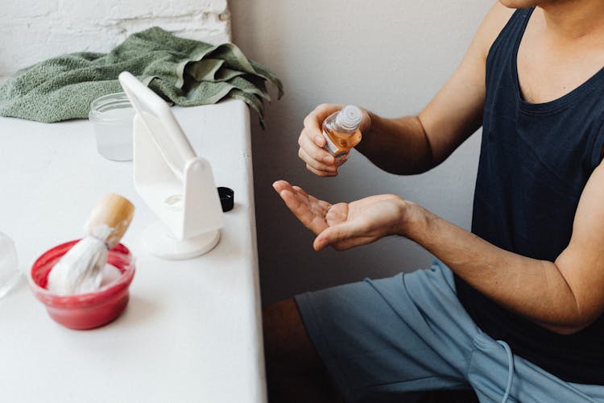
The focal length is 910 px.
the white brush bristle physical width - 1.9 in
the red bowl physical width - 3.8 in
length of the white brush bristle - 2.8 in
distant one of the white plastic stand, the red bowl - the white plastic stand
